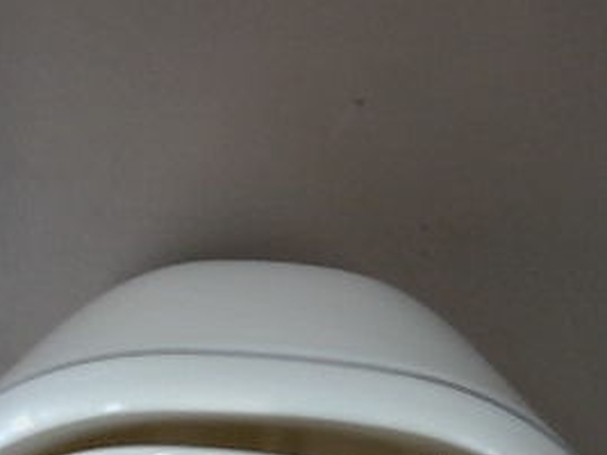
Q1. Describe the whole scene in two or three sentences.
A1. A glossy white object with a curved outline fills the bottom of the view, with a thin grey line running along it and a brownish area at the lower edge. Behind it is a plain grey-brown surface with a small dark speck. The picture is dim and a little blurry.

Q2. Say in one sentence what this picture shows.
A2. A smooth white object with a rounded edge sits in front of a plain grey-brown surface.

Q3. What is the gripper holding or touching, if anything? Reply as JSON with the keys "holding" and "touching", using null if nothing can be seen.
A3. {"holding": null, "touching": null}

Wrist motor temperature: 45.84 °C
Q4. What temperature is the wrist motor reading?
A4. 45.84 °C

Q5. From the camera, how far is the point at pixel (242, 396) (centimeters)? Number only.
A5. 15.3

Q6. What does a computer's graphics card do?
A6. It produces the images that are shown on the screen.

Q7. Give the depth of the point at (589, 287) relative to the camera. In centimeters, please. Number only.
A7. 29.0

